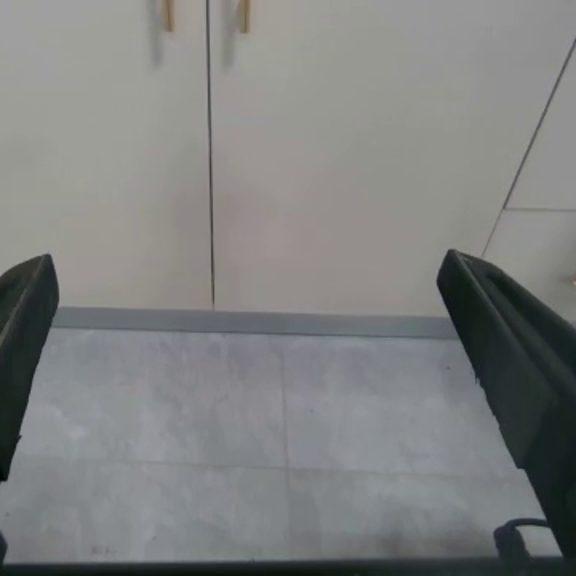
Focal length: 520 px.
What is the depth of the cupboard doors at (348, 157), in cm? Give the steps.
Physical size ≈ 41.2 cm
Edge pixels: (213, 157), (520, 157)
Size in the image = 520 - 213 = 307 px
Depth = focal length × physical size / size in the image = 520 × 41.2 / 307 = 69.8 cm
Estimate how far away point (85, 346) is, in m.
1.030
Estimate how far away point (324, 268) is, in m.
0.847
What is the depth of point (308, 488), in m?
0.802
